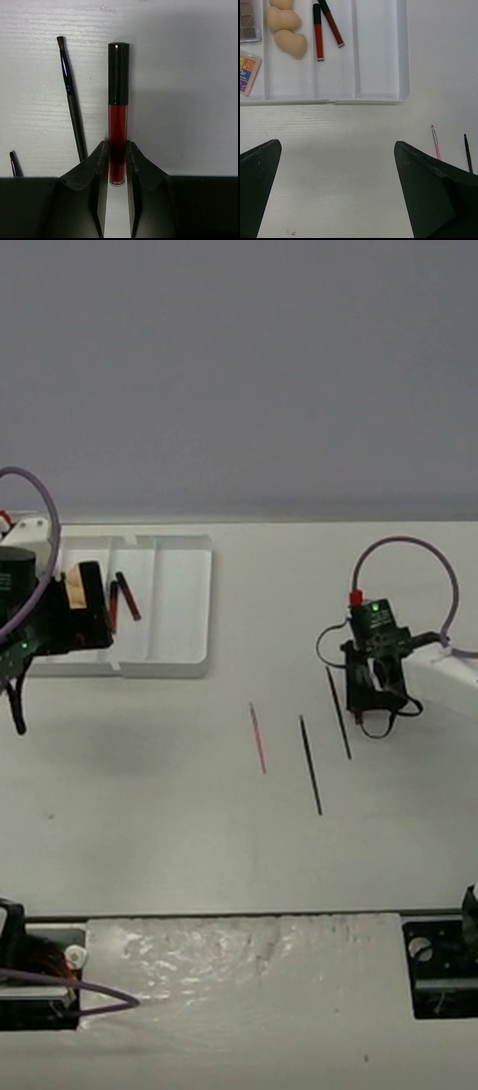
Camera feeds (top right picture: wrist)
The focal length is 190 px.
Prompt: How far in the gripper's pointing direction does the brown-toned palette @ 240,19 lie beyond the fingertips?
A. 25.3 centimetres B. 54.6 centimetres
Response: A. 25.3 centimetres

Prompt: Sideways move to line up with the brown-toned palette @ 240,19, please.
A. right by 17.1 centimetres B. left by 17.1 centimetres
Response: B. left by 17.1 centimetres

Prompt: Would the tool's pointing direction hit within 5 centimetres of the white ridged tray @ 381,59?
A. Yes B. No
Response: B. No

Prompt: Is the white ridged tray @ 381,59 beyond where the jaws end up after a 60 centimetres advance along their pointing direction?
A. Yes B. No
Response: B. No

